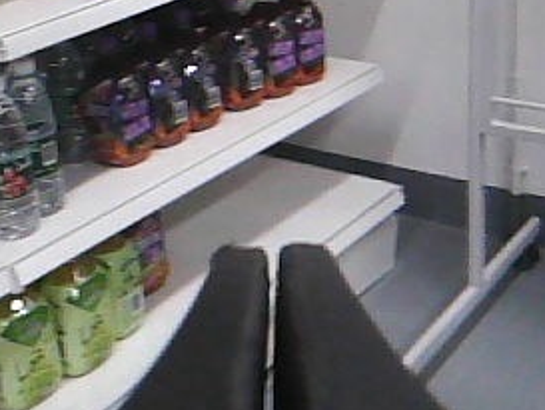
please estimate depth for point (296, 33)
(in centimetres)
169.9 centimetres from the camera.
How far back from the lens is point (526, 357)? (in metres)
1.630 metres from the camera.
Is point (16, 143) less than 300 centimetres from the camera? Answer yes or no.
Yes
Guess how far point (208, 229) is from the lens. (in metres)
Around 1.833 metres.
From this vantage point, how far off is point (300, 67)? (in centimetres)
173.8 centimetres or so.
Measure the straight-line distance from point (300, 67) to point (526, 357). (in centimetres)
The distance is about 60.8 centimetres.
